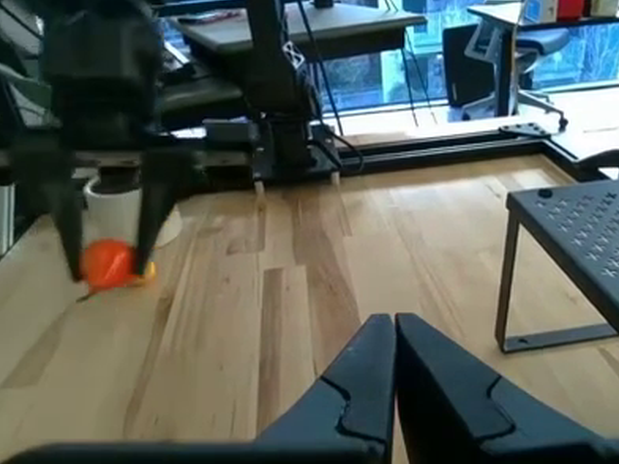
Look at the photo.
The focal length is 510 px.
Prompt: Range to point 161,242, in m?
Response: about 0.618 m

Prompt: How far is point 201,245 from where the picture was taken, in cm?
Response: about 61.0 cm

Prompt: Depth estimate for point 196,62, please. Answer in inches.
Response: about 46.0 in

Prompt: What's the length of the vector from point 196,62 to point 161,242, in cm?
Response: about 67.8 cm

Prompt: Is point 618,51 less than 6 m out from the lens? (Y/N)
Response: Y

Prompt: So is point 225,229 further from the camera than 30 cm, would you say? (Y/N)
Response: Y

